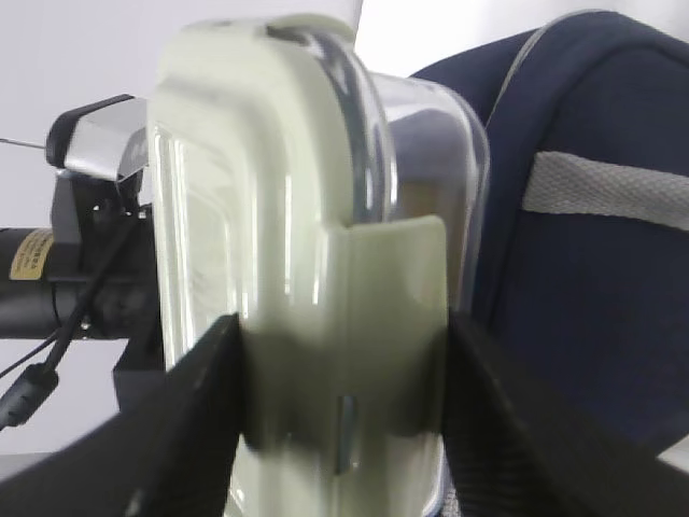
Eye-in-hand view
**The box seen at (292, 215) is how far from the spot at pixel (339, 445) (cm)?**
4.5 centimetres

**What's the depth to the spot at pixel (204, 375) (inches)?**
3.5 inches

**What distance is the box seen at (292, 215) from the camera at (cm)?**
9.5 centimetres

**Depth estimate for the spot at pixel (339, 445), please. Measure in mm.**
103 millimetres

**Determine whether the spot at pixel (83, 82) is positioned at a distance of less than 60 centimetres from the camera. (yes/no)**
no

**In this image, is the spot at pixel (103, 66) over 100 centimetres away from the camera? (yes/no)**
no

